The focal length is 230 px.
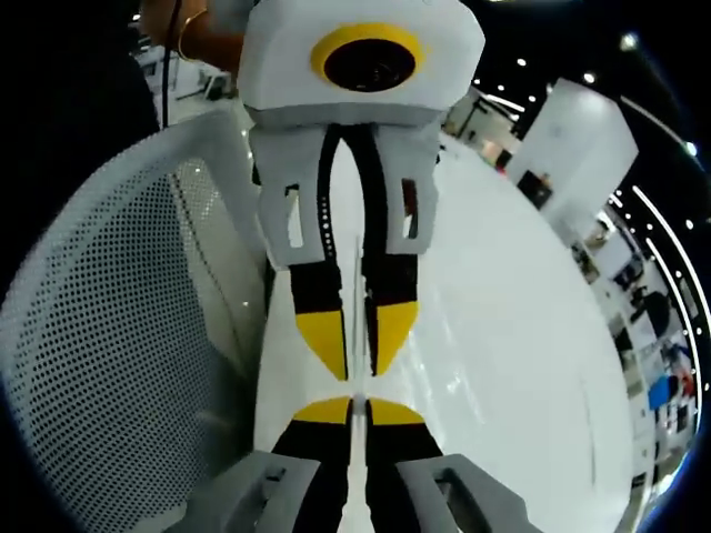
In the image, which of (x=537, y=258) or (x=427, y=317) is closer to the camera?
(x=427, y=317)

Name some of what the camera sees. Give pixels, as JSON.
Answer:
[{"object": "bangle", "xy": [183, 40]}]

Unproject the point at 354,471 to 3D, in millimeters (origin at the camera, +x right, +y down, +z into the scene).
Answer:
(-1, 148, 141)

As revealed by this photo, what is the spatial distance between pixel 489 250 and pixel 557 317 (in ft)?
0.765

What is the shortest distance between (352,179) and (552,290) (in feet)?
1.829

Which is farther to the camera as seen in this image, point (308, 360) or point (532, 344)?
point (532, 344)

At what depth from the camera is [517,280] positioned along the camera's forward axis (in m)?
0.398

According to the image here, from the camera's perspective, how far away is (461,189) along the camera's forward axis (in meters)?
0.613

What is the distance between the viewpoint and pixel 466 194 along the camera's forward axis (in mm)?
591

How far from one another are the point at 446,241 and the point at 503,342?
0.194 meters

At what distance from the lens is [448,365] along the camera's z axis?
0.753 ft

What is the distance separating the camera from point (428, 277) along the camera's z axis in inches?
12.09

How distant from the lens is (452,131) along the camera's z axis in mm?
4228

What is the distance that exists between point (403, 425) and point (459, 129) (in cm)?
582.0

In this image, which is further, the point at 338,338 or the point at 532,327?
the point at 532,327

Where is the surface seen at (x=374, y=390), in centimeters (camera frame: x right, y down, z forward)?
(1.6, 9.5, 19.2)

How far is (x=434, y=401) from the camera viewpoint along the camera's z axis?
0.200 metres

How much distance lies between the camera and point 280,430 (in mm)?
147
